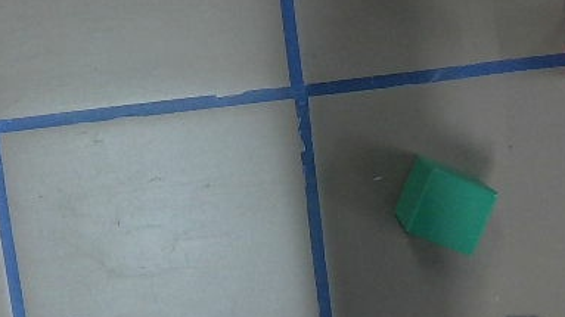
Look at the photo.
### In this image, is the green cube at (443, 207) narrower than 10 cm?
yes

